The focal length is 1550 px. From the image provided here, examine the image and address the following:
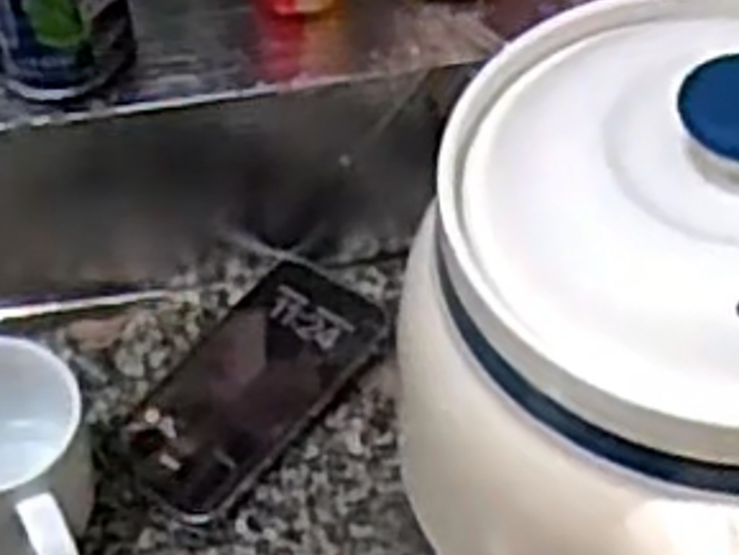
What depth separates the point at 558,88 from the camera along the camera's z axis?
0.572 meters

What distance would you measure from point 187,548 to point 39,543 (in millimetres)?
84

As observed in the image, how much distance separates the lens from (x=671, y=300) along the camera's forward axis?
51.8 centimetres

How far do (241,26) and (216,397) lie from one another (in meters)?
0.177

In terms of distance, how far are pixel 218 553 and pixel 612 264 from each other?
25.6 cm

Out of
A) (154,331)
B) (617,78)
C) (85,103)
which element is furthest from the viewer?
(154,331)

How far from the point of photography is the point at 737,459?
1.728 feet

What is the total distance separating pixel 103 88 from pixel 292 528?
0.218 metres

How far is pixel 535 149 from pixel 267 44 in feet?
0.652

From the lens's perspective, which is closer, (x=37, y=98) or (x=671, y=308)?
(x=671, y=308)

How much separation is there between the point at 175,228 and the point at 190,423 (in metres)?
0.121

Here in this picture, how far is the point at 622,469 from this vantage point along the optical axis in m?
0.538

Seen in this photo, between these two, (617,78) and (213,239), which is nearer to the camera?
(617,78)

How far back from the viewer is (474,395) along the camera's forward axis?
0.572 m

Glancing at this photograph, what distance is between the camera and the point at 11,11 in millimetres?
659

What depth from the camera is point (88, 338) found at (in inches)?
30.34

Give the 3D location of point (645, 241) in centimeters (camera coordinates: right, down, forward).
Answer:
(9.2, -1.2, 53.1)

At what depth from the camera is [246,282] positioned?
796 mm

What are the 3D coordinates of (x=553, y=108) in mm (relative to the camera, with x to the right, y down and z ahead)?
(66, -61, 567)

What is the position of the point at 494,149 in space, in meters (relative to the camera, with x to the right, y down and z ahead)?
(0.045, -0.047, 0.568)

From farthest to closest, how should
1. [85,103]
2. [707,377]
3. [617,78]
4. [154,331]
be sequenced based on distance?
1. [154,331]
2. [85,103]
3. [617,78]
4. [707,377]

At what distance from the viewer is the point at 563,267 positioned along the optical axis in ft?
1.750
